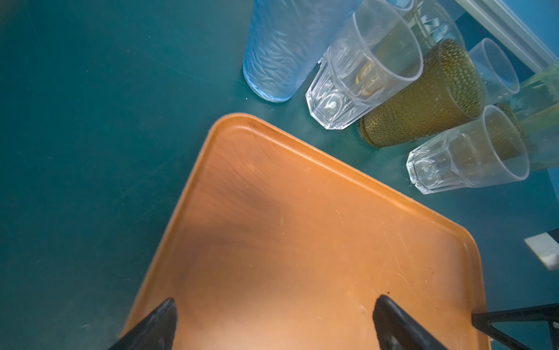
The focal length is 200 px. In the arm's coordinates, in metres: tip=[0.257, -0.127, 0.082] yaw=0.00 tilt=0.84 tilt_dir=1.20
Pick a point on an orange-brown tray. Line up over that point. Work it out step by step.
Orange-brown tray: pixel (290, 238)
Going straight down, the gripper lands at: (241, 288)
Error right in the picture ≈ 0.043 m
Error up in the picture ≈ 0.036 m
Picture right, in the arm's axes = (cos(yaw), sin(yaw)) = (cos(0.00), sin(0.00)) = (1.000, 0.000)
Picture up, in the arm's axes = (-sin(yaw), cos(yaw)) = (0.000, 1.000)
Move = error right * picture right + error up * picture up = 0.043 * (1.000, 0.000) + 0.036 * (0.000, 1.000) = (0.043, 0.036) m
Goal = tip + move = (0.257, -0.127) + (0.043, 0.036) = (0.300, -0.091) m
Length of the move = sqrt(0.043^2 + 0.036^2) = 0.056 m
Lined up already (within 0.02 m)? 0.056 >= 0.02, so no
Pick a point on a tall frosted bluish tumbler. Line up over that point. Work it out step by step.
Tall frosted bluish tumbler: pixel (293, 29)
Going straight down, the gripper lands at: (241, 288)
Error right in the picture ≈ 0.012 m
Error up in the picture ≈ 0.165 m
Picture right, in the arm's axes = (cos(yaw), sin(yaw)) = (cos(0.00), sin(0.00)) = (1.000, 0.000)
Picture up, in the arm's axes = (-sin(yaw), cos(yaw)) = (0.000, 1.000)
Move = error right * picture right + error up * picture up = 0.012 * (1.000, 0.000) + 0.165 * (0.000, 1.000) = (0.012, 0.165) m
Goal = tip + move = (0.257, -0.127) + (0.012, 0.165) = (0.269, 0.038) m
Length of the move = sqrt(0.012^2 + 0.165^2) = 0.165 m
Lined up already (within 0.02 m)? 0.165 >= 0.02, so no
